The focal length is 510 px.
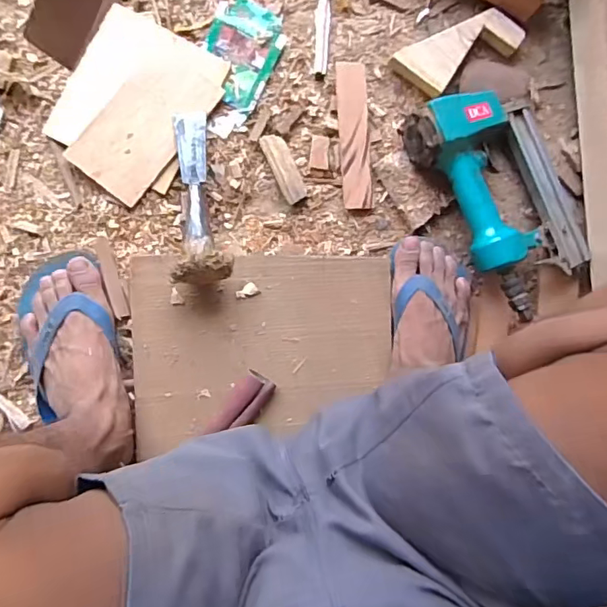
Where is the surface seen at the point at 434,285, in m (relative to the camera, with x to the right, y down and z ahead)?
(0.144, -0.020, 0.566)

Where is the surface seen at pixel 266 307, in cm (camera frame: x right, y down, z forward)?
(-4.0, 0.5, 55.2)

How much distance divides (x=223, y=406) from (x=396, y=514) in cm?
24.1

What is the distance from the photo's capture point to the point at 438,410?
1.072 ft

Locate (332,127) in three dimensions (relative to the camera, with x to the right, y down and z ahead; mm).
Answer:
(34, -203, 595)

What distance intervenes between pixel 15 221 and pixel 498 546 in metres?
0.554

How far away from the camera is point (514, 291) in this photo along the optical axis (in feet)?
1.882

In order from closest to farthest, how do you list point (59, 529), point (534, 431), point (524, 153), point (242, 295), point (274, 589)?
point (59, 529)
point (534, 431)
point (274, 589)
point (242, 295)
point (524, 153)

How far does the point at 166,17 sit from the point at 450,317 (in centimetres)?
46.0

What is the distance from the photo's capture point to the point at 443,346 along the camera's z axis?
1.803 ft

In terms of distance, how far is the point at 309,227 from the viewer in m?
0.596

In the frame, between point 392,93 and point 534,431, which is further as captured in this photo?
point 392,93

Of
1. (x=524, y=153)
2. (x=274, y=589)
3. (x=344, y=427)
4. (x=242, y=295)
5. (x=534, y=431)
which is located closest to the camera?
(x=534, y=431)

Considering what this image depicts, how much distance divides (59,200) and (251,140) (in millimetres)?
223

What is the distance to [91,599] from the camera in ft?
0.691

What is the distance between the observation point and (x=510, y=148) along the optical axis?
0.631 metres

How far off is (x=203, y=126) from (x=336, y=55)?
182 mm

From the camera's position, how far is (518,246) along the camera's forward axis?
0.556m

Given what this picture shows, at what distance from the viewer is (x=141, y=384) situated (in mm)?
538

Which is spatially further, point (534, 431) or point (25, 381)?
point (25, 381)

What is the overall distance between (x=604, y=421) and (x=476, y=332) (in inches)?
15.70

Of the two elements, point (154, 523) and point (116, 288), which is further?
point (116, 288)

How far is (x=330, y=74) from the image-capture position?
60.0cm
